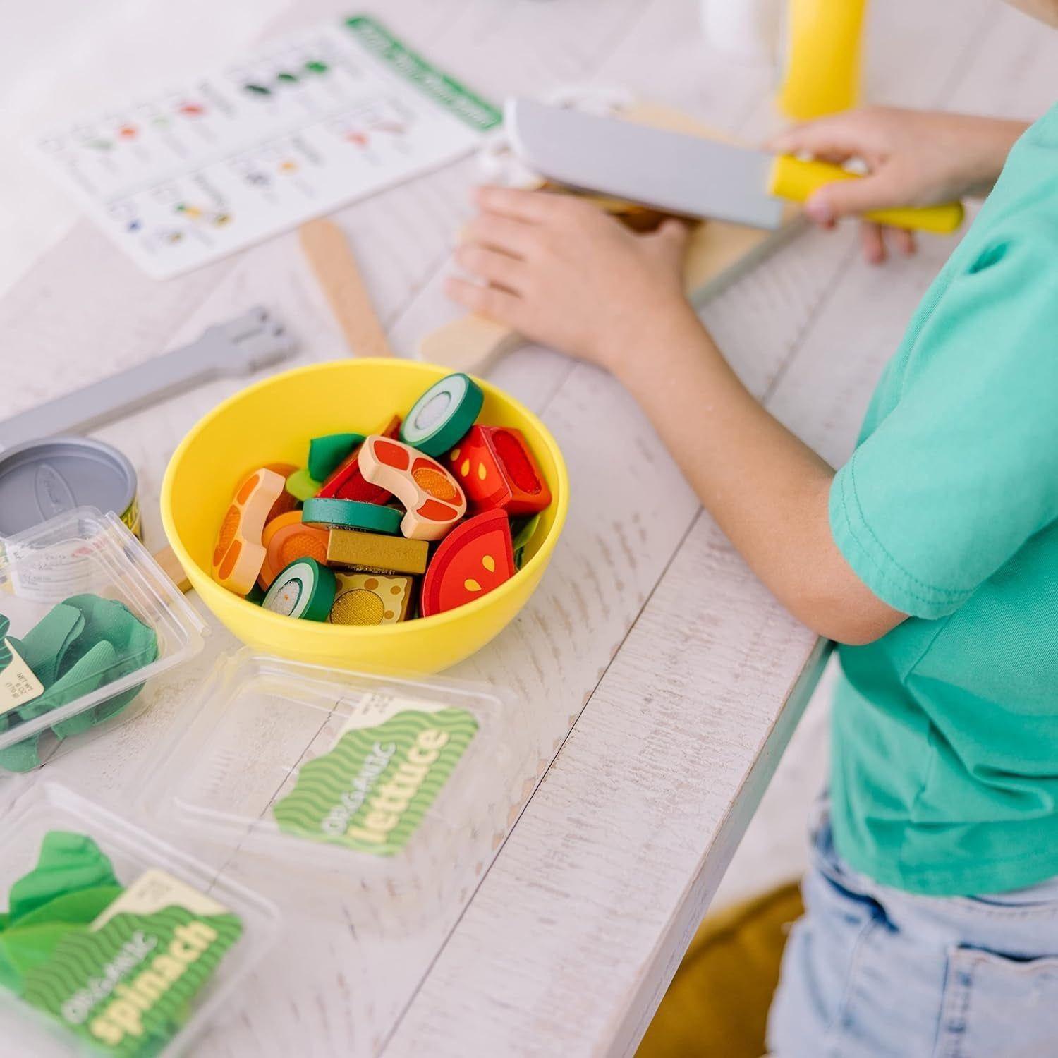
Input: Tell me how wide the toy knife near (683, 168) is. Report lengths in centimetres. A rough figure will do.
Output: 4cm
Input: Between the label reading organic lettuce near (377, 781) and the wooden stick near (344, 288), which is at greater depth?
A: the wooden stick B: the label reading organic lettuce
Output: A
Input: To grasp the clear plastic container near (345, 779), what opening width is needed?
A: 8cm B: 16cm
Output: A
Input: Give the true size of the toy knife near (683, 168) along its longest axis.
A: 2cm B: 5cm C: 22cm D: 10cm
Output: C
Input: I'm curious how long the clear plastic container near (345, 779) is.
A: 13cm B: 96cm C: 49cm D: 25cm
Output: A
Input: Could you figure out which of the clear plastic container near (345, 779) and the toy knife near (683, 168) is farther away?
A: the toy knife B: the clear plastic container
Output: A
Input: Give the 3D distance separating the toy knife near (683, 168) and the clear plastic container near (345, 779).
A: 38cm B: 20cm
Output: A
